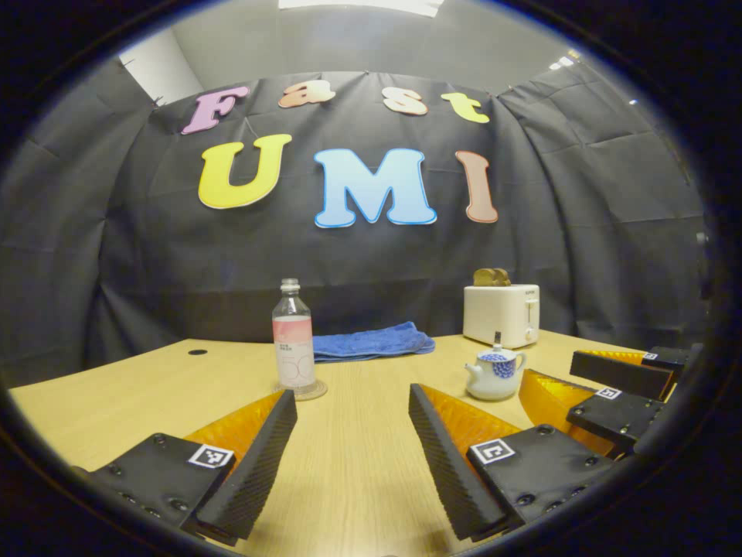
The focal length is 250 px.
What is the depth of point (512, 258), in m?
0.722
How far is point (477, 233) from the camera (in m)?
0.728
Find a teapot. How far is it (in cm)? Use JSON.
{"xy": [496, 374], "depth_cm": 28.3}
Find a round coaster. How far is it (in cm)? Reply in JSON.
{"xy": [311, 391], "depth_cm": 37.5}
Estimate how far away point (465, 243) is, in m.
0.724
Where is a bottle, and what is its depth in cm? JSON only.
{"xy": [291, 314], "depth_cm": 37.5}
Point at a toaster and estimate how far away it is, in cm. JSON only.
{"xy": [500, 306], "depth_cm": 52.2}
